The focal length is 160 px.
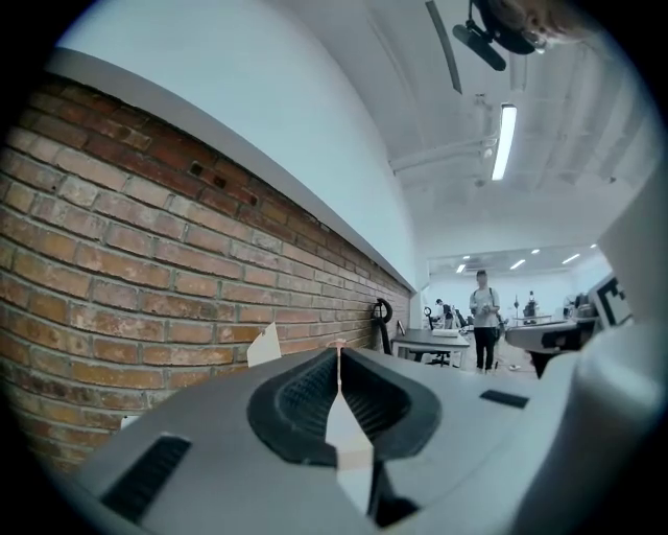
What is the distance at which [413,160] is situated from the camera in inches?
62.23

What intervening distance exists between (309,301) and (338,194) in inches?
18.22

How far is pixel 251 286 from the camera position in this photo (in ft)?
1.419

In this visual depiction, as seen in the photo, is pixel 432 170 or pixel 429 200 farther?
pixel 429 200

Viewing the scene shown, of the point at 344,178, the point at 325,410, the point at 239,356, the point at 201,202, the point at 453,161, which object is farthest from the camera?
the point at 453,161

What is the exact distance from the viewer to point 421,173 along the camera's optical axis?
2.110m

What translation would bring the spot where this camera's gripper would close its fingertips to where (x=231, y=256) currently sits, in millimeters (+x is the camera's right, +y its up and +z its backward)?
(-304, 87, -278)

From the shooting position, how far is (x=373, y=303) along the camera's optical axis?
1217 millimetres

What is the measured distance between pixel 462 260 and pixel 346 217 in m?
5.081

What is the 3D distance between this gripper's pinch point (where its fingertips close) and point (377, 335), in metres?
1.307

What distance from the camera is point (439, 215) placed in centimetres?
285.5

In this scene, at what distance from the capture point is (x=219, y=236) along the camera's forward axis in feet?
1.187

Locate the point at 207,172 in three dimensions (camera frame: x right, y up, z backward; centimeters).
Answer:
(-36.2, 26.6, -32.1)

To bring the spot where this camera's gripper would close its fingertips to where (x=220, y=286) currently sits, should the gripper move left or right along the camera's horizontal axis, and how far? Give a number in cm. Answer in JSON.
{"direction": "left", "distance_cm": 31.5}

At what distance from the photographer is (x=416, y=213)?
3.122 m

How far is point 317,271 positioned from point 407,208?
259.0 cm

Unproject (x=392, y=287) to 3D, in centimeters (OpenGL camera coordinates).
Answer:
(66.5, -23.2, -179.6)

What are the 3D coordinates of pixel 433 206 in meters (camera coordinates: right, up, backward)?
(2.029, 1.307, -2.863)

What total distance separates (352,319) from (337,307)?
0.182 meters

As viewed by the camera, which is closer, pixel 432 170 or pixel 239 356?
pixel 239 356

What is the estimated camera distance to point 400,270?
4.995 feet

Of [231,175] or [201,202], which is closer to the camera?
[201,202]

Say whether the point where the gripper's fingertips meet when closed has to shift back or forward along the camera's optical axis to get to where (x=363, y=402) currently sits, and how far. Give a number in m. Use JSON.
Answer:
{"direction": "back", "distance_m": 0.035}

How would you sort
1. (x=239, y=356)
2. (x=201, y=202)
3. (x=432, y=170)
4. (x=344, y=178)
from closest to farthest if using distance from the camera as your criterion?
(x=201, y=202) < (x=239, y=356) < (x=344, y=178) < (x=432, y=170)

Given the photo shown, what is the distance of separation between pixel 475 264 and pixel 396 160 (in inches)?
167.96

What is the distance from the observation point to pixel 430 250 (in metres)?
2.875

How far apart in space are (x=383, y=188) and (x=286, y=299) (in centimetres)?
127.2
